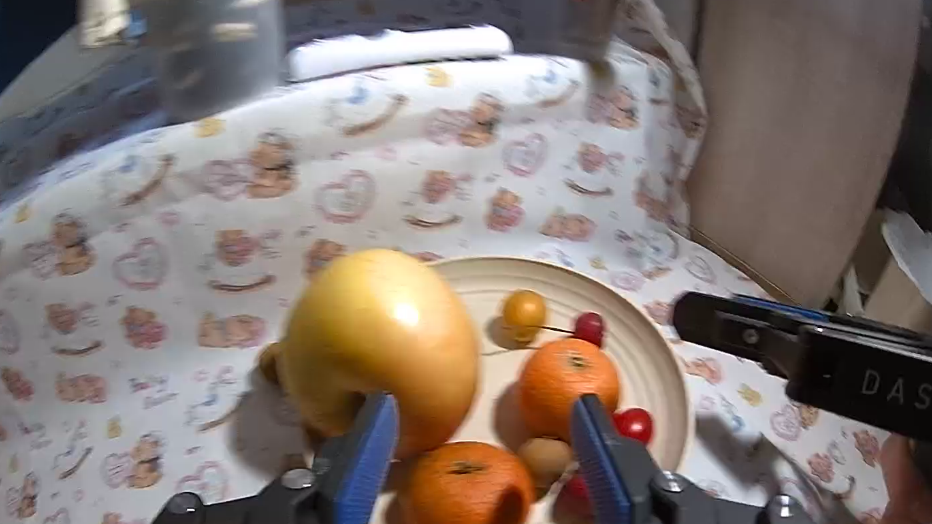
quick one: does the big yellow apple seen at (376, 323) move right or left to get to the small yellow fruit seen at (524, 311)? right
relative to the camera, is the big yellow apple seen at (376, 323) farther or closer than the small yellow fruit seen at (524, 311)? closer
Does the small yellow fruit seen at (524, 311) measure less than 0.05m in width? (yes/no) yes
